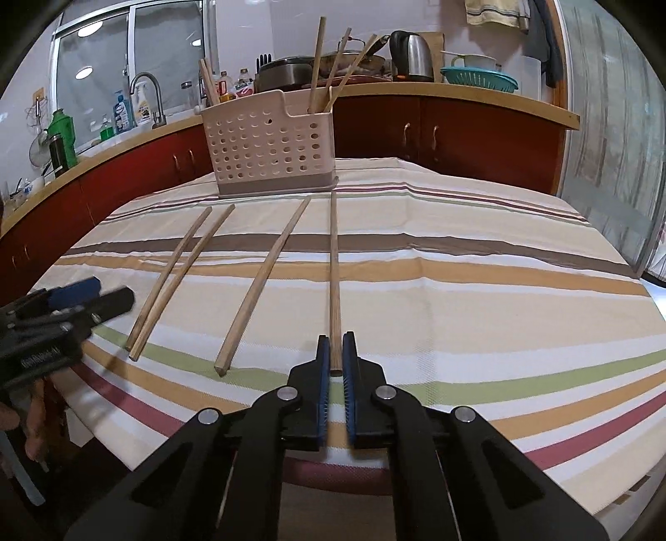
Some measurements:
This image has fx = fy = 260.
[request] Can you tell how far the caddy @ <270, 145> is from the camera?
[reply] About 29.2 centimeters.
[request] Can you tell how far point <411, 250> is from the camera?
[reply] About 19.4 centimeters.
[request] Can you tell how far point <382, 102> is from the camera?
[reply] About 57.6 centimeters.
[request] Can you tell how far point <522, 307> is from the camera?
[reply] About 13.8 centimeters.
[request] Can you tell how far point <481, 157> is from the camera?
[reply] About 50.1 centimeters.
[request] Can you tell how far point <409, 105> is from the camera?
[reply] About 53.6 centimeters.
